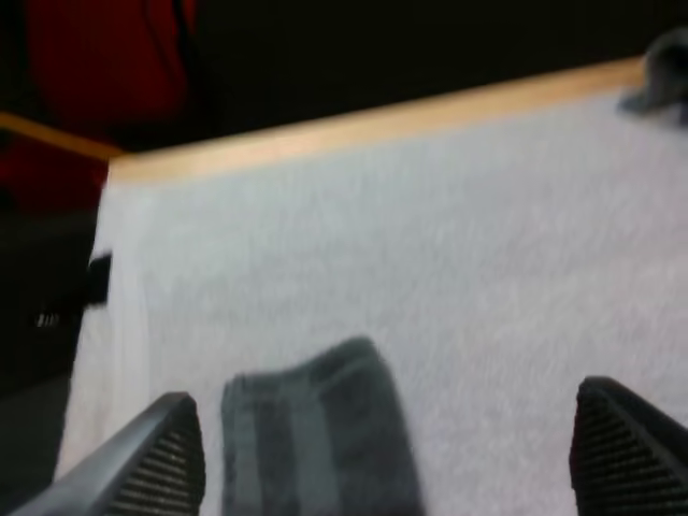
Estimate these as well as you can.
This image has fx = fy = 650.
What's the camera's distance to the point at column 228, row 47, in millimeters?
It's 1216 millimeters away.
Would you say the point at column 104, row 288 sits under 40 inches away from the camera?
yes
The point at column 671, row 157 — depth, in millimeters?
686 millimeters from the camera.
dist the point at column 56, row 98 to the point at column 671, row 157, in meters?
Roughly 1.113 meters.
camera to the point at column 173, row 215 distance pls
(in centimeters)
Maybe 71.5 centimeters.
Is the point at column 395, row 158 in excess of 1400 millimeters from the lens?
no
